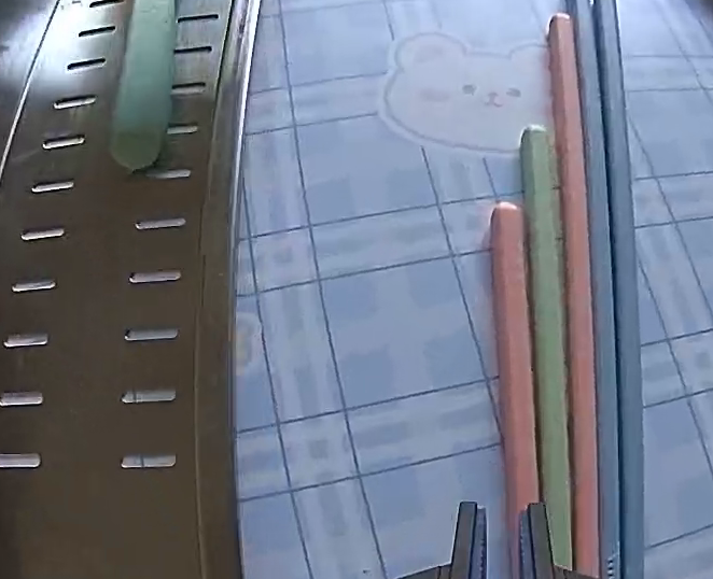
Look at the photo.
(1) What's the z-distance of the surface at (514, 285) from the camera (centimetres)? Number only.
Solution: 16.3
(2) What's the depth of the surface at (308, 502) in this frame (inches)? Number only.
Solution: 5.8
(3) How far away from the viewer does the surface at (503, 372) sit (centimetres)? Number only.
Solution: 15.7
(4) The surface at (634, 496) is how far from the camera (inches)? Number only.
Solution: 5.7
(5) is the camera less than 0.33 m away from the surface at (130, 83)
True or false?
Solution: true
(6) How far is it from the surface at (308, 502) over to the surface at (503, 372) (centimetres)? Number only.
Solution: 5.6
